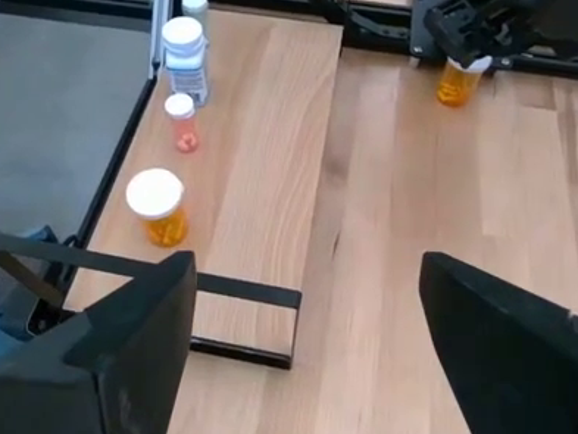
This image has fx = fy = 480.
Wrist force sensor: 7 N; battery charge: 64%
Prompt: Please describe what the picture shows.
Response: Several small bottles with white caps, some of them orange, sit on light wooden surfaces, with dark gripper fingers in the foreground.

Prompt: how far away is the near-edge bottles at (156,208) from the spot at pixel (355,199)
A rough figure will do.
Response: Just about 227 millimeters.

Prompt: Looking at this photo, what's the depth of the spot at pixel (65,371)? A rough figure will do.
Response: It's 58 millimeters away.

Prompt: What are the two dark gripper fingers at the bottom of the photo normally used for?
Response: They are normally used for grasping and holding objects.

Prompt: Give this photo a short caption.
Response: Small capped bottles on wooden surfaces

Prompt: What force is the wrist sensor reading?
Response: 7 N

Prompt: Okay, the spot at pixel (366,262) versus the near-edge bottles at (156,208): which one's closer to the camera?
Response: That would be the near-edge bottles at (156,208).

